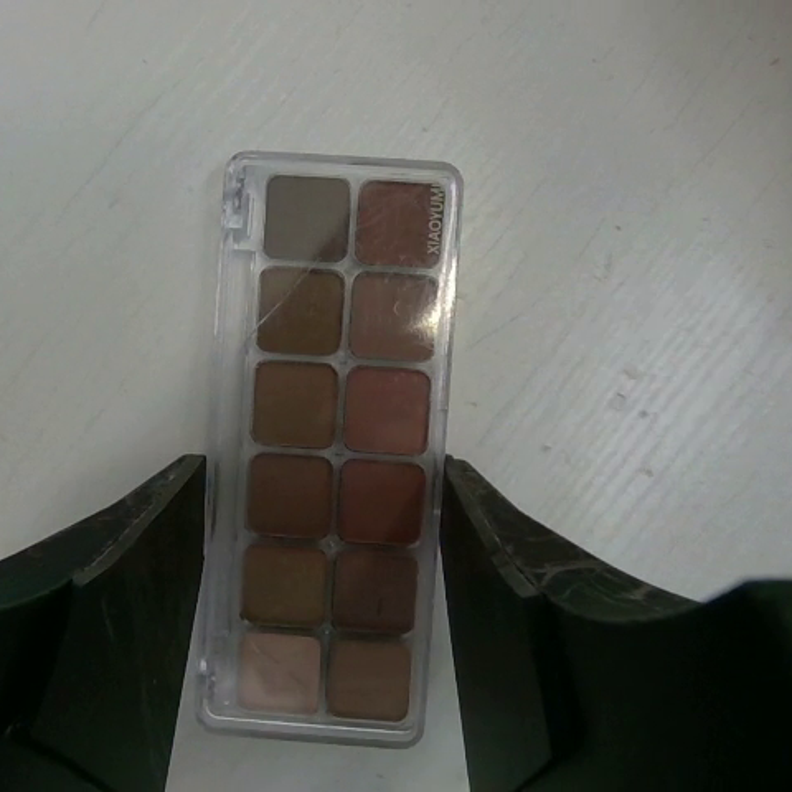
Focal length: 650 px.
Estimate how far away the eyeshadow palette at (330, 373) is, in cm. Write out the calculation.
True size: about 13.2 cm
Opposite edges: (307, 738), (345, 157)
Size in pixels = sqrt((345 - 307)^2 + (738 - 157)^2) = 582 px
Distance from the camera = focal length * true size / size in pixels = 650 * 13.2 / 582 = 14.7 cm
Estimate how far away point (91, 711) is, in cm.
8.1
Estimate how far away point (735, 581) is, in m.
0.16
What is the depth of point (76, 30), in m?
0.15
